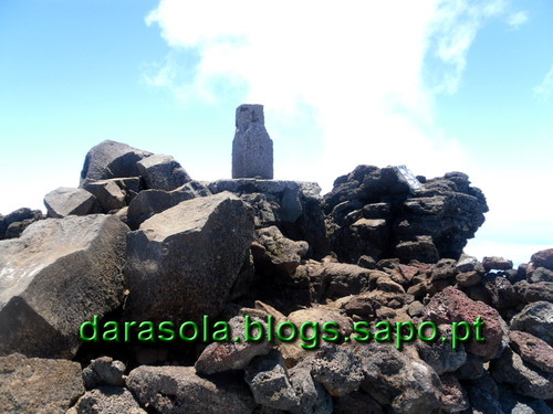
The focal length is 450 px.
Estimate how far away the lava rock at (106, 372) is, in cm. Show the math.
Opposite edges: (82, 372), (125, 372)
True size ≈ 22.9 cm
Apparent size = 125 − 82 = 43 px
Depth = focal length × true size / apparent size = 450 × 22.9 / 43 = 239.7 cm
